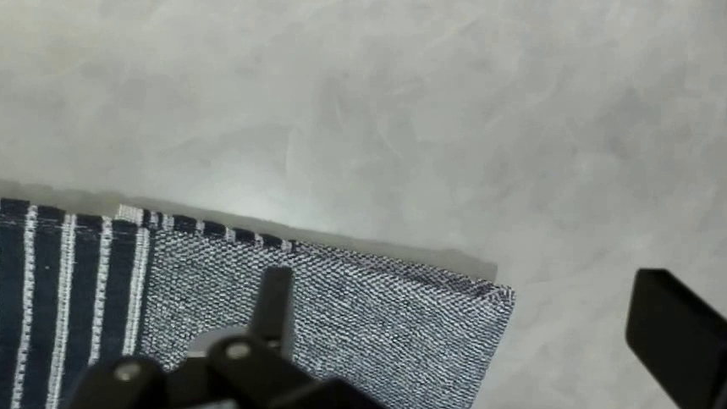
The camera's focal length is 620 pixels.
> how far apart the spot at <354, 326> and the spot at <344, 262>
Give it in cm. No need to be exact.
5 centimeters
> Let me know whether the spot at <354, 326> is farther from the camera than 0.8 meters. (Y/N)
N
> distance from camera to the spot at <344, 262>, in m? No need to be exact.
0.40 meters
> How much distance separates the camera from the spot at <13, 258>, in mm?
334 millimeters
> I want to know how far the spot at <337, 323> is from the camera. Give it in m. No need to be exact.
0.41 meters
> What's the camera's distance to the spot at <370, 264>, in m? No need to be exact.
0.42 meters
